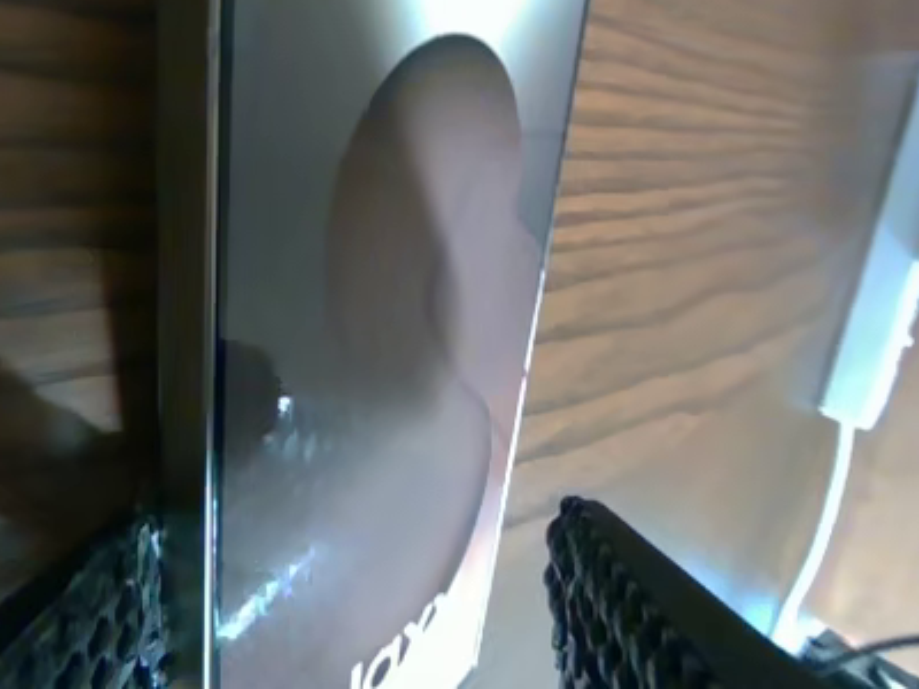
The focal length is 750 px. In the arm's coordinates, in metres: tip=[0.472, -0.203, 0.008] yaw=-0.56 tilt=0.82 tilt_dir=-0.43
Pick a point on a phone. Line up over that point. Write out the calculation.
Phone: pixel (377, 609)
Where the gripper would land: (328, 517)
Error right in the image ~ 0.010 m
Error up in the image ~ -0.023 m
Image right, in the arm's axes = (cos(yaw), sin(yaw)) = (cos(-0.56), sin(-0.56)) = (0.847, -0.531)
Image up, in the arm's axes = (-sin(yaw), cos(yaw)) = (0.531, 0.847)
Move = error right * image right + error up * image up = 0.010 * (0.847, -0.531) + (-0.023) * (0.531, 0.847) = (-0.004, -0.025) m
Target = tip + move = (0.472, -0.203) + (-0.004, -0.025) = (0.468, -0.228) m
Distance to move = sqrt((-0.004)**2 + (-0.025)**2) = 0.025 m
Lined up to begin with (within 0.02 m)? 0.025 >= 0.02, so no
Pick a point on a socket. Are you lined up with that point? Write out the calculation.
Socket: pixel (901, 256)
Where the gripper would land: (328, 517)
Error right in the image ~ 0.408 m
Error up in the image ~ -0.059 m (measured in the arm's xy plane; from this camera angle, the point appears above the landing spot)
Image right, in the arm's axes = (cos(yaw), sin(yaw)) = (cos(-0.56), sin(-0.56)) = (0.847, -0.531)
Image up, in the arm's axes = (-sin(yaw), cos(yaw)) = (0.531, 0.847)
Move = error right * image right + error up * image up = 0.408 * (0.847, -0.531) + (-0.059) * (0.531, 0.847) = (0.314, -0.267) m
Target = tip + move = (0.472, -0.203) + (0.314, -0.267) = (0.786, -0.470) m
Distance to move = sqrt(0.314**2 + (-0.267)**2) = 0.412 m
Lined up (within 0.02 m)? 0.412 >= 0.02, so no
